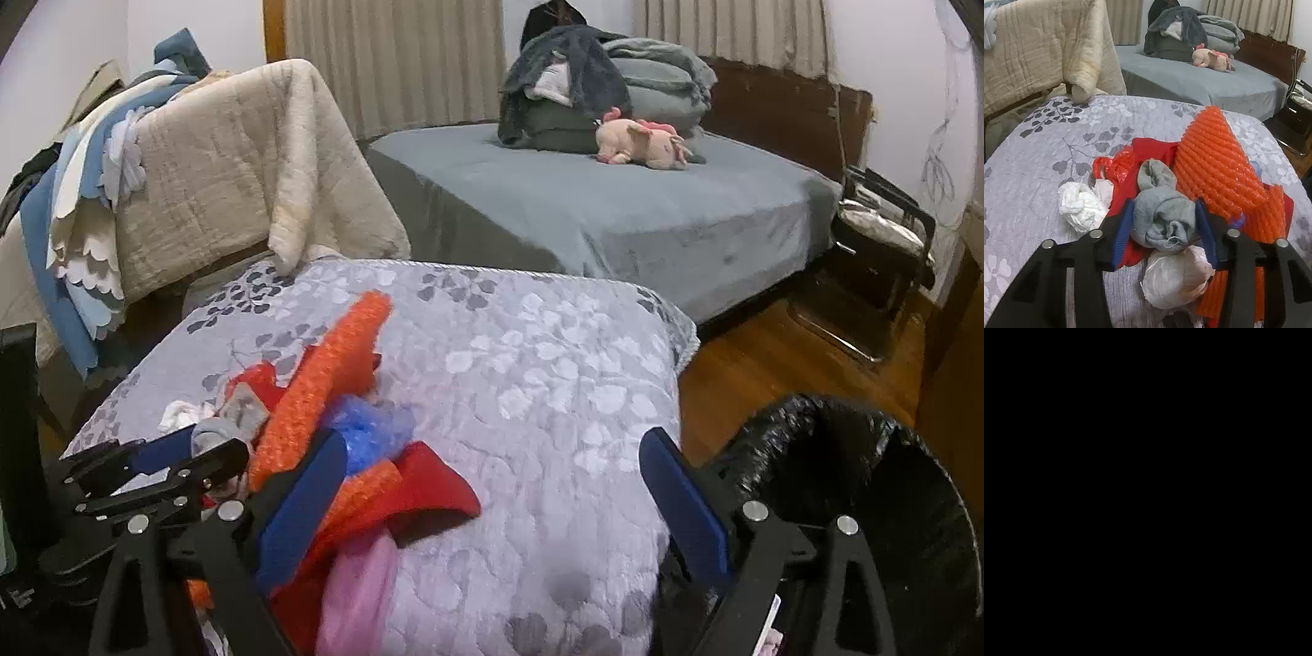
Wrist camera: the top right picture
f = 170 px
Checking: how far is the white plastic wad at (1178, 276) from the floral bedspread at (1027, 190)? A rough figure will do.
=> Just about 8 in.
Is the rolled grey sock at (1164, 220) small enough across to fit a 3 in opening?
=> Yes
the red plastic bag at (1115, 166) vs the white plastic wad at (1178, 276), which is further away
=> Farther: the red plastic bag
